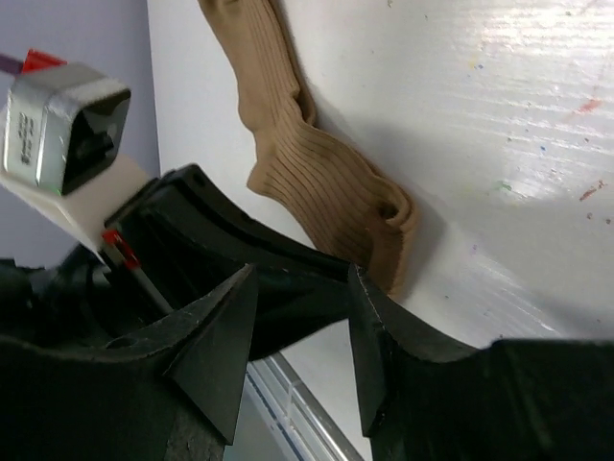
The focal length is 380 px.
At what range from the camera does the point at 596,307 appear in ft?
0.417

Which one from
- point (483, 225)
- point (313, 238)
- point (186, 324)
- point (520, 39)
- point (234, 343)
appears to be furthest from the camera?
point (313, 238)

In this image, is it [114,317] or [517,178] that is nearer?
[517,178]

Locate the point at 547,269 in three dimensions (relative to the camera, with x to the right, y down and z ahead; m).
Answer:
(0.086, 0.015, 0.139)

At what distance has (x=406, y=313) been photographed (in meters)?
0.096

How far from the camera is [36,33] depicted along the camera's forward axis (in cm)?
51.5

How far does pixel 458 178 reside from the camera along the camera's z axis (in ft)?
0.538

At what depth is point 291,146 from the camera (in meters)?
0.247

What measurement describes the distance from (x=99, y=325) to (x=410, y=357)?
0.593 feet

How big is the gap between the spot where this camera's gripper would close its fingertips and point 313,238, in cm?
9.5

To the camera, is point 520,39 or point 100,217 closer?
point 520,39

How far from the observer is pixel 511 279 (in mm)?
151

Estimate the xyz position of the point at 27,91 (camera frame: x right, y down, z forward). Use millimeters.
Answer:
(-100, -48, 130)

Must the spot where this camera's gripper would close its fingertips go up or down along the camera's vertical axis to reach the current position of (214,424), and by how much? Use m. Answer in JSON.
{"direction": "down", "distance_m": 0.029}

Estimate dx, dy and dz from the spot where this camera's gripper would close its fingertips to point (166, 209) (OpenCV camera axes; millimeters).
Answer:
(-59, -27, 13)

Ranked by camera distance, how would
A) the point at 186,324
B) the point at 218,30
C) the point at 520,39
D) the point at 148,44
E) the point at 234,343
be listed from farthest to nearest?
1. the point at 148,44
2. the point at 218,30
3. the point at 520,39
4. the point at 234,343
5. the point at 186,324

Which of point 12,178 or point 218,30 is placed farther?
point 218,30

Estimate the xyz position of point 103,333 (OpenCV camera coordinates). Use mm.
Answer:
(-108, 54, 191)

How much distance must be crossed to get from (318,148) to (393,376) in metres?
0.181

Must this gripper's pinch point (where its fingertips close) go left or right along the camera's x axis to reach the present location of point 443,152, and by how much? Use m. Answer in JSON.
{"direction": "right", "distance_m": 0.063}

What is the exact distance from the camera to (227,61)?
0.341 m

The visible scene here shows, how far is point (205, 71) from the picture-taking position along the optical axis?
393 millimetres

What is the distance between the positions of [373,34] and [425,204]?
0.090 metres

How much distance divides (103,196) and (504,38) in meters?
0.175

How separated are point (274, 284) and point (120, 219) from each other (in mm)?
76

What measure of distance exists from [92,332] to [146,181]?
8.3cm

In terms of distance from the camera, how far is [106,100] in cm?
14.9
